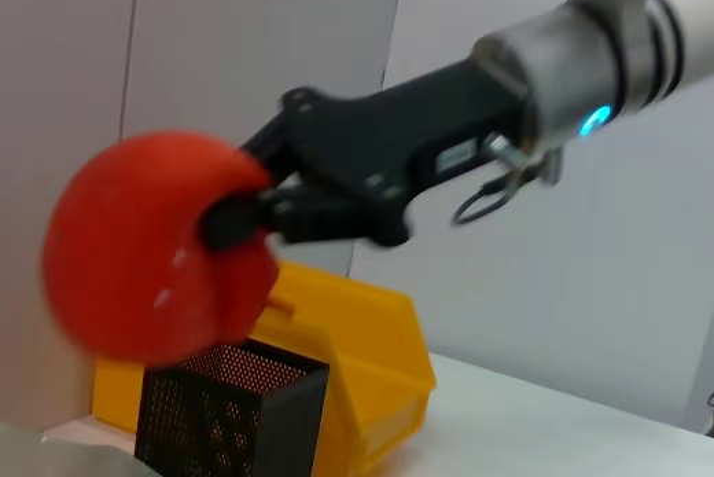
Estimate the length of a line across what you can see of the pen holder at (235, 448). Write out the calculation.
Actual size ≈ 9.8 cm
Edge pixels: (135, 445), (310, 476)
Size in pixels = √((310 - 135)² + (476 - 445)²) = 178 px
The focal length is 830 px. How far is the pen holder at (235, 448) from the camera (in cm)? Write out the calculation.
Distance from the camera = focal length × actual size / size in pixels = 830 × 9.8 / 178 = 45.7 cm
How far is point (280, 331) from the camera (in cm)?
51.9
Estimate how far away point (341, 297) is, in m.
0.642
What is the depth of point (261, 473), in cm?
43.0
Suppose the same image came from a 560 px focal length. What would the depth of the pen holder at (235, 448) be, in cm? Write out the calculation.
Distance from the camera = focal length × actual size / size in pixels = 560 × 9.8 / 178 = 30.8 cm
